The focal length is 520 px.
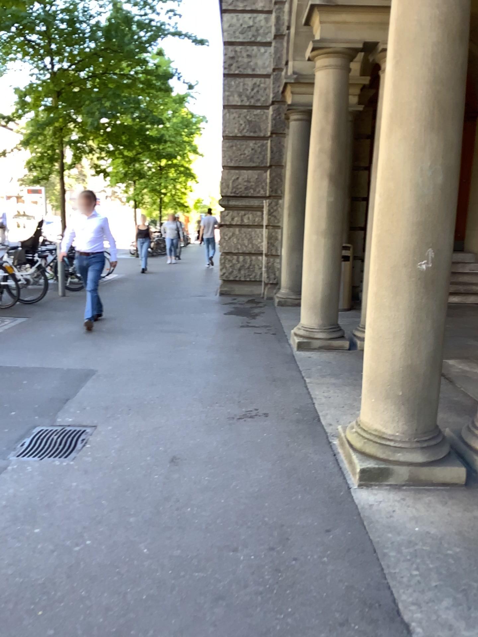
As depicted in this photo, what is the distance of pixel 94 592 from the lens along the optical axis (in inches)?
79.0

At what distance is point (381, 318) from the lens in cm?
280

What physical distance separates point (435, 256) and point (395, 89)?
0.85 m

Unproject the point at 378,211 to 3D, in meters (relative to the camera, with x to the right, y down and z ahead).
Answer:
(0.72, -0.55, 2.71)

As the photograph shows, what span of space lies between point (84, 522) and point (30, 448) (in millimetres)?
1006

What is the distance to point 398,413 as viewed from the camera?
2.84 m

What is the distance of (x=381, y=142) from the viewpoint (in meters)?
2.69

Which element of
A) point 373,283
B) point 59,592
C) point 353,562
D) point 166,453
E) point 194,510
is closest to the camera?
point 59,592

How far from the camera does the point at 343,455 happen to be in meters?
2.97

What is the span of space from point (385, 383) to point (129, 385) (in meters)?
2.46

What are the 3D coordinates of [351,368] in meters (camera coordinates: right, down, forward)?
(1.04, 0.49, 4.92)

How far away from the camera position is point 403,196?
2.68 metres

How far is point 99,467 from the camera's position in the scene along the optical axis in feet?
9.98

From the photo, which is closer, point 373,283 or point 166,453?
point 373,283

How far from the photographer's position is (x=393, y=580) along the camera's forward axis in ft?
6.77

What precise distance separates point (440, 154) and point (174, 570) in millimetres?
2271

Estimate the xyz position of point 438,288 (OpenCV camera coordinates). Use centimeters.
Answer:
(103, -15, 271)

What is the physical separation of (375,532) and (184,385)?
2454 mm

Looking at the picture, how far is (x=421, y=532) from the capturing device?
7.77ft

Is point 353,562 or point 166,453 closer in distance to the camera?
point 353,562

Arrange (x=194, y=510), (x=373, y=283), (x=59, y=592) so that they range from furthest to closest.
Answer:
(x=373, y=283) > (x=194, y=510) > (x=59, y=592)

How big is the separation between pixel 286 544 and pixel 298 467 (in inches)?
28.9

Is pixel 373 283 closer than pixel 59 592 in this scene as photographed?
No
